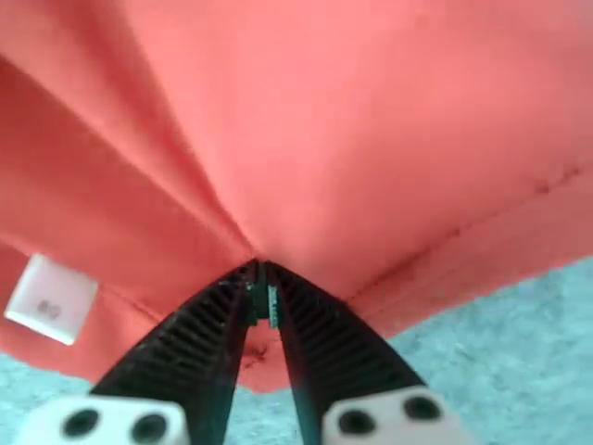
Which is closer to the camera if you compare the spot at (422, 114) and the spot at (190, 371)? The spot at (190, 371)
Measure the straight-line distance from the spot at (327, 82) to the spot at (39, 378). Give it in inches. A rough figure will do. Approx. 6 inches
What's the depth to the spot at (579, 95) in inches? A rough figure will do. Approx. 4 inches
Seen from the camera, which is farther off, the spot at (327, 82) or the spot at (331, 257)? The spot at (331, 257)
